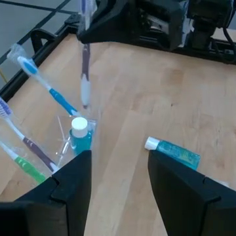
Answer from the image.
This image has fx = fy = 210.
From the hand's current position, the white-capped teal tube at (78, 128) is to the left.
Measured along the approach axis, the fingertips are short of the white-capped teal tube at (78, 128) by 17.2 centimetres.
